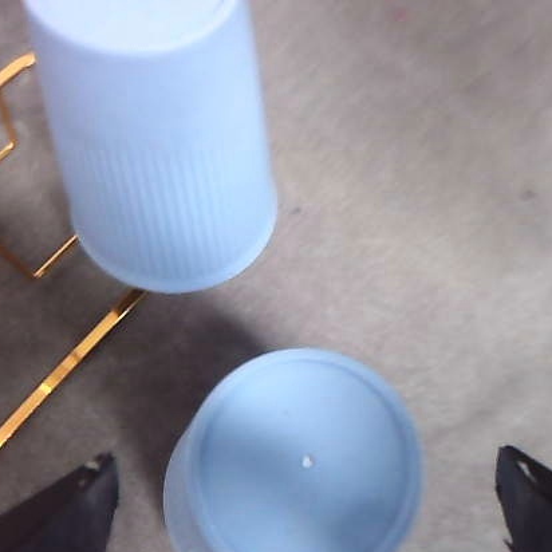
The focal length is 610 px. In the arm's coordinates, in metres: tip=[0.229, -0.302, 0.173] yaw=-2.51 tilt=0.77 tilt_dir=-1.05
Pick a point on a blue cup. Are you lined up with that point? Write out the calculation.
Blue cup: pixel (152, 83)
Going straight down, the gripper lands at: (304, 483)
Offset right in the image ≈ -0.042 m
Offset up in the image ≈ 0.097 m
Image right, in the arm's axes = (cos(yaw), sin(yaw)) = (cos(-2.51), sin(-2.51)) = (-0.807, -0.590)
Image up, in the arm's axes = (-sin(yaw), cos(yaw)) = (0.590, -0.807)
Move = offset right · image right + offset up · image up = -0.042 · (-0.807, -0.590) + 0.097 · (0.590, -0.807) = (0.091, -0.053) m
Goal = tip + move = (0.229, -0.302) + (0.091, -0.053) = (0.320, -0.355) m
Distance to move = √(0.091² + (-0.053)²) = 0.105 m
Lined up (within 0.02 m)? 0.105 ≥ 0.02, so no
